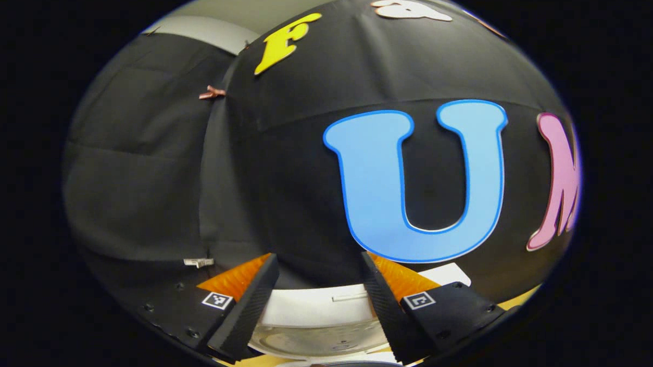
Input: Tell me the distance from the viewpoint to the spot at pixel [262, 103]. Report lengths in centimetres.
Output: 45.9 cm
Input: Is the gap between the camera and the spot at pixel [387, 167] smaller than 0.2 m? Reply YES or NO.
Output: NO
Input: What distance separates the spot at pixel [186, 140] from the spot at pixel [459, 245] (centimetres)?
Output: 82.9 cm
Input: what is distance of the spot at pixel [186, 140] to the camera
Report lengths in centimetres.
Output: 45.6 cm
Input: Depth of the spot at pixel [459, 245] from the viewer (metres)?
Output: 0.217 m
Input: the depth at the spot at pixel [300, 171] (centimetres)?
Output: 38.3 cm
